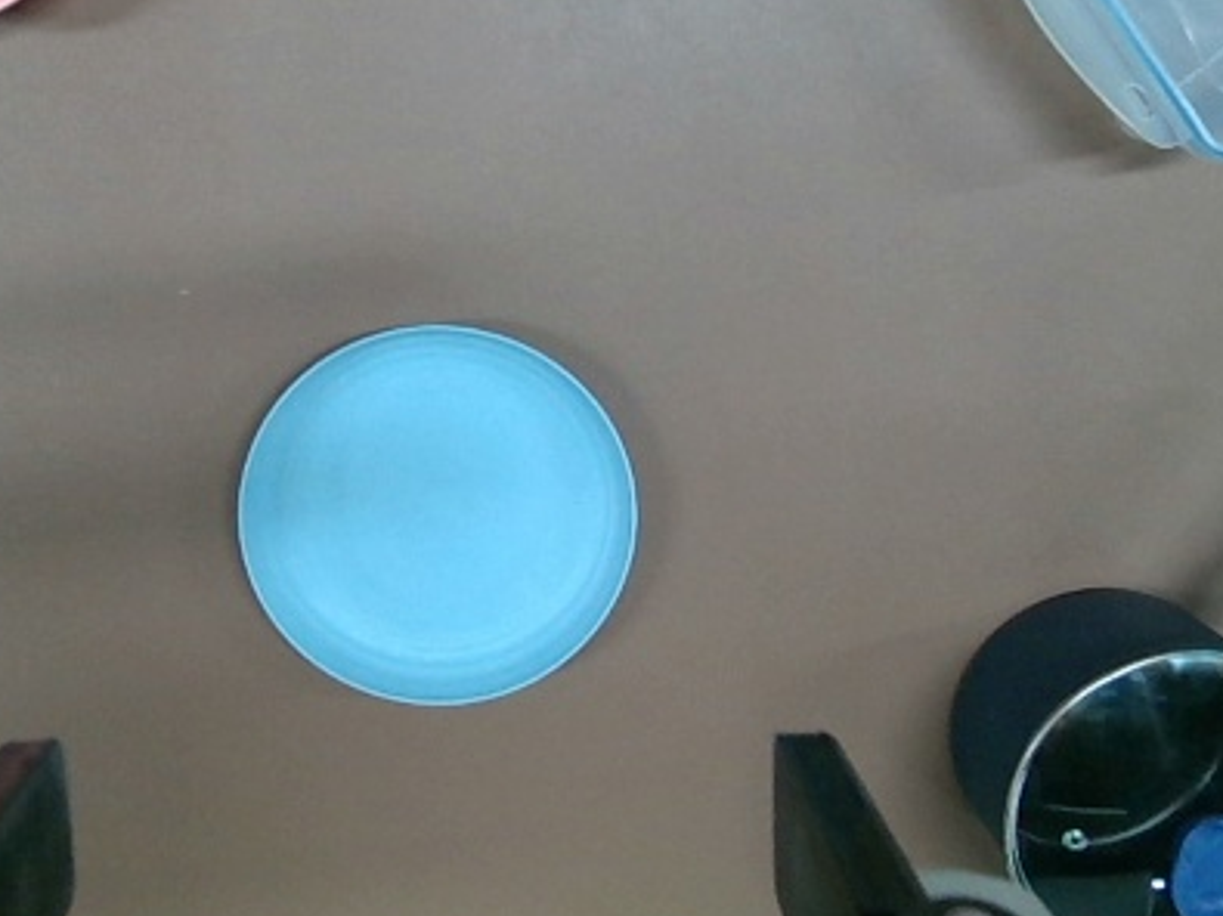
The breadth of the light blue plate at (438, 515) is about 20.6cm.
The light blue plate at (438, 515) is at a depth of 62.3cm.
